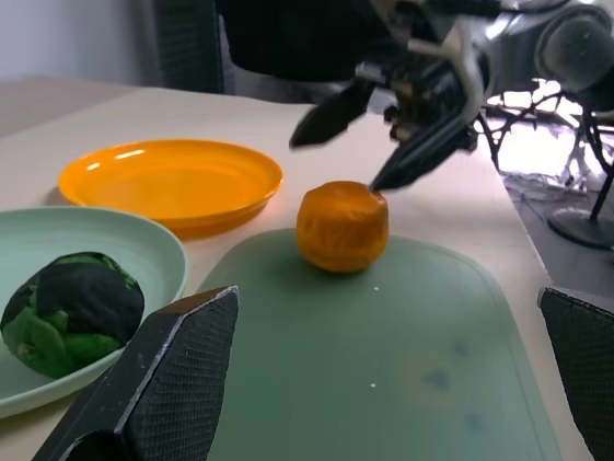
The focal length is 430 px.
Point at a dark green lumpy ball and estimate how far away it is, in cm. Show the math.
Position in the image: (77, 311)
Endpoints: (47, 266), (96, 359)
Size in the image = √((96 − 47)² + (359 − 266)²) = 105 px
Physical size ≈ 5.0 cm
Depth = focal length × physical size ÷ size in the image = 430 × 5.0 ÷ 105 = 20.5 cm
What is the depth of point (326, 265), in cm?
29.8
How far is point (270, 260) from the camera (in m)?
0.33
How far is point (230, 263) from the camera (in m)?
0.32
